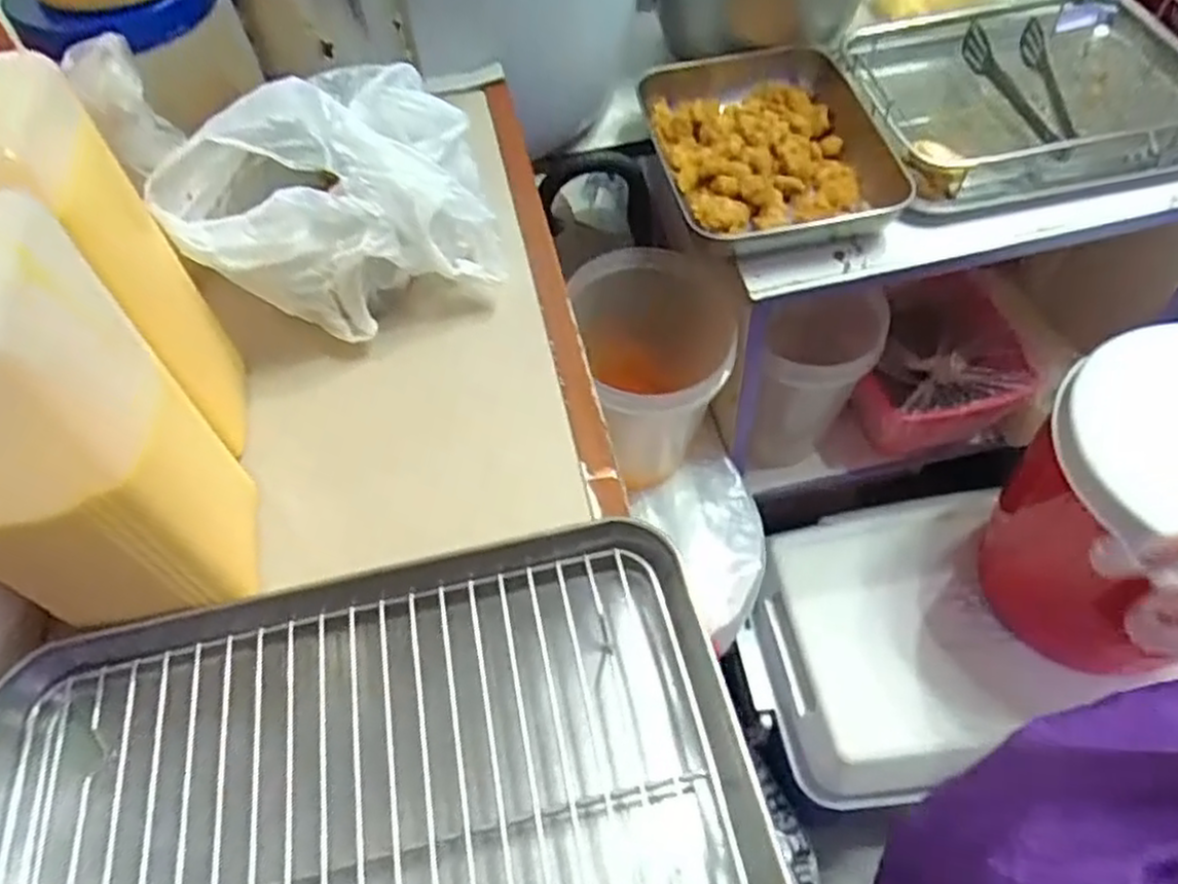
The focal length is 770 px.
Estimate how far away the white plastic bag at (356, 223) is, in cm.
43.5
